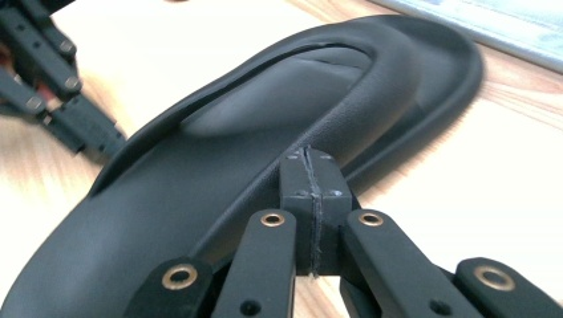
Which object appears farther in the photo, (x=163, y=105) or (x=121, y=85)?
(x=121, y=85)

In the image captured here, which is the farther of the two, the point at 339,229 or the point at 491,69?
the point at 491,69

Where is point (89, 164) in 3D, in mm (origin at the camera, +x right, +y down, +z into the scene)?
(-138, 4, 207)

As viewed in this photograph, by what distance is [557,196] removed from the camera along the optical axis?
0.423ft

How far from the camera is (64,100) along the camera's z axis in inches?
6.46

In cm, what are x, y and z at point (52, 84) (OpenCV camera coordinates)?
(-12.9, -4.3, 16.3)

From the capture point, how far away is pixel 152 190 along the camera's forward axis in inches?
6.53

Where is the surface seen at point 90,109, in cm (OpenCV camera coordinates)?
(-10.8, -2.9, 16.3)

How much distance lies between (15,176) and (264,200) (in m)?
0.23

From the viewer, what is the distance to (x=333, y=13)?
234 mm

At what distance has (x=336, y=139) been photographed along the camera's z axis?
10.6 cm

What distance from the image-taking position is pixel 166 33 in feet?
0.91

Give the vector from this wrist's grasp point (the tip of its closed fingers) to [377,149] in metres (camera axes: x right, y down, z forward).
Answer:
(0.036, -0.013, 0.020)

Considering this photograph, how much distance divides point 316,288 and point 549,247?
0.325ft

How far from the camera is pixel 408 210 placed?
5.53 inches

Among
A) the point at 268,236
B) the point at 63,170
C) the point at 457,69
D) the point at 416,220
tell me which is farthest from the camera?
the point at 63,170

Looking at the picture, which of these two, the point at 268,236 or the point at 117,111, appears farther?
the point at 117,111

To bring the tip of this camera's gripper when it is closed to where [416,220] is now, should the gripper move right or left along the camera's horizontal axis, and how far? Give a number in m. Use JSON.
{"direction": "right", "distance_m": 0.056}

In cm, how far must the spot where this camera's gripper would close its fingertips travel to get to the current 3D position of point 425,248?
6.8

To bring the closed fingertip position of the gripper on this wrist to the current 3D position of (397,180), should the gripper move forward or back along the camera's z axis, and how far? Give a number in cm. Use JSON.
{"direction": "forward", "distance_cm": 3.7}

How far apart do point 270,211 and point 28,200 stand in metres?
0.22

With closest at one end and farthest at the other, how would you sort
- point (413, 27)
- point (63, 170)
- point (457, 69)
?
1. point (457, 69)
2. point (413, 27)
3. point (63, 170)

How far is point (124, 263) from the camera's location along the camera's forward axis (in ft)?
0.47

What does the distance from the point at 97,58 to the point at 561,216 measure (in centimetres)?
36.1

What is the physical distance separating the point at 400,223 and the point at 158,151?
0.14 metres

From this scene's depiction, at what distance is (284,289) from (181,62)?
0.779ft

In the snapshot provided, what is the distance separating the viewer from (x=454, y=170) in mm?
145
